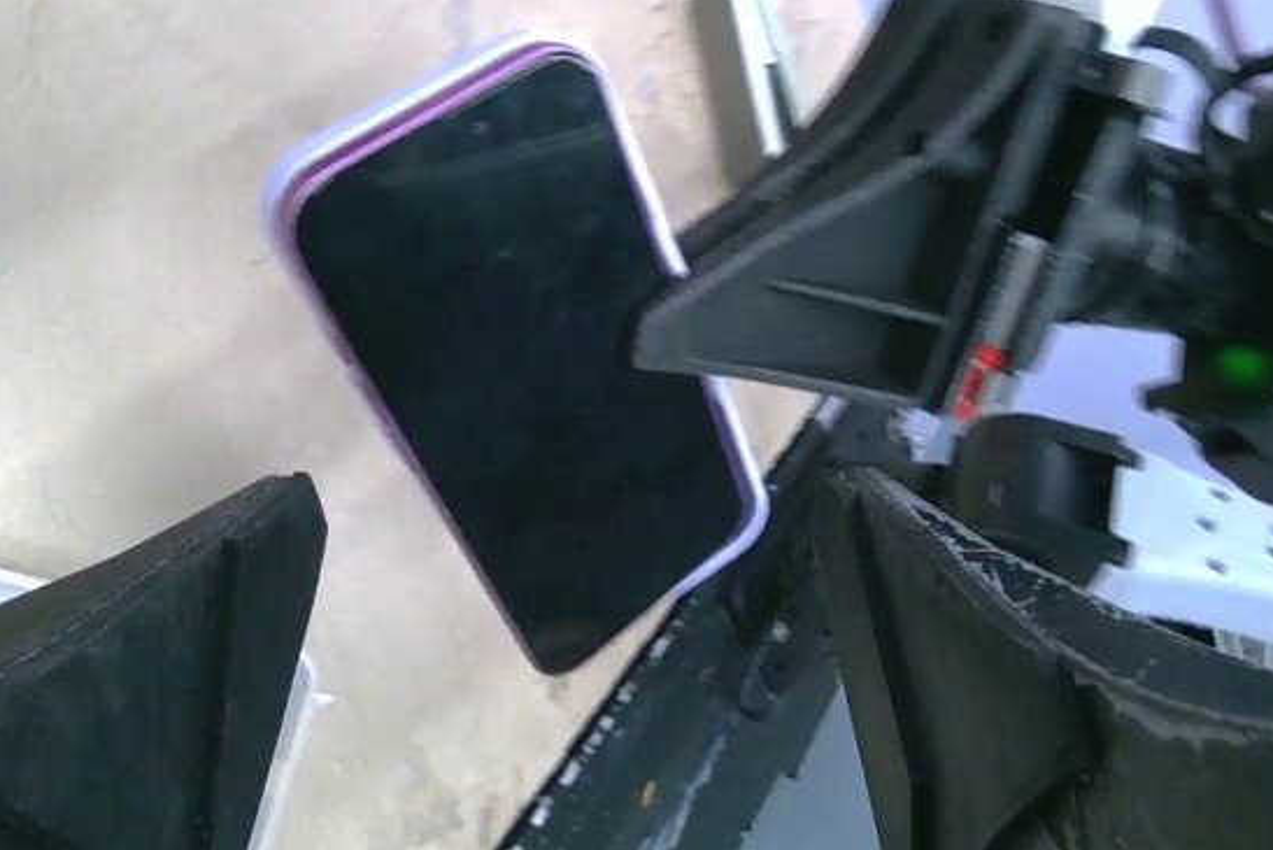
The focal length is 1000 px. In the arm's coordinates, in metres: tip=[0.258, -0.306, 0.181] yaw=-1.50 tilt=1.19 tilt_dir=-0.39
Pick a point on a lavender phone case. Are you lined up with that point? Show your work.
Lavender phone case: pixel (503, 61)
Spot straight below the gripper: (89, 482)
Offset right in the image ≈ 0.012 m
Offset up in the image ≈ 0.079 m
Image right, in the arm's axes = (cos(yaw), sin(yaw)) = (cos(-1.50), sin(-1.50)) = (0.071, -0.997)
Image up, in the arm's axes = (-sin(yaw), cos(yaw)) = (0.997, 0.071)
Move = offset right · image right + offset up · image up = 0.012 · (0.071, -0.997) + 0.079 · (0.997, 0.071) = (0.080, -0.006) m
Goal = tip + move = (0.258, -0.306) + (0.080, -0.006) = (0.338, -0.312) m
Length of the move = √(0.080² + (-0.006)²) = 0.080 m
Lined up (within 0.02 m)? 0.080 ≥ 0.02, so no
